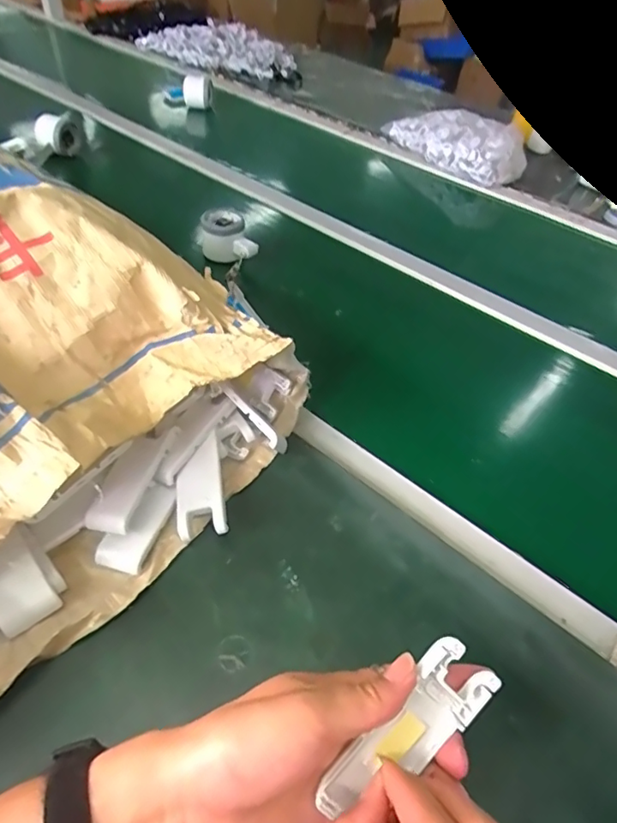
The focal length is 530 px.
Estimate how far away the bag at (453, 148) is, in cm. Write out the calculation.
Edge pixels: (386, 124), (523, 172)
Actual size ~ 28.4 cm
Apparent size = sqrt((523 - 386)**2 + (172 - 124)**2) = 145 px
Depth = focal length * actual size / apparent size = 530 * 28.4 / 145 = 103.8 cm
